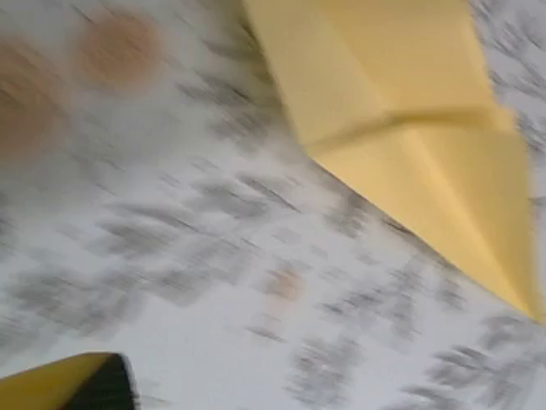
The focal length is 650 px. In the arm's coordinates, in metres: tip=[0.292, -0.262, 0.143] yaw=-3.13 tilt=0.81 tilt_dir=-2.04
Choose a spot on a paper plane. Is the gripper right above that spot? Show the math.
Paper plane: at (378, 77)
Going straight down, the gripper lands at: (168, 343)
Error right in the picture ~ 0.076 m
Error up in the picture ~ 0.097 m
Picture right, in the arm's axes = (cos(yaw), sin(yaw)) = (cos(-3.13), sin(-3.13)) = (-1.000, -0.012)
Picture up, in the arm's axes = (-sin(yaw), cos(yaw)) = (0.012, -1.000)
Move = error right * picture right + error up * picture up = 0.076 * (-1.000, -0.012) + 0.097 * (0.012, -1.000) = (-0.075, -0.098) m
New position = tip + move = (0.292, -0.262) + (-0.075, -0.098) = (0.217, -0.360) m
Distance to move = sqrt((-0.075)**2 + (-0.098)**2) = 0.123 m
Lined up (within 0.02 m)? 0.123 >= 0.02, so no
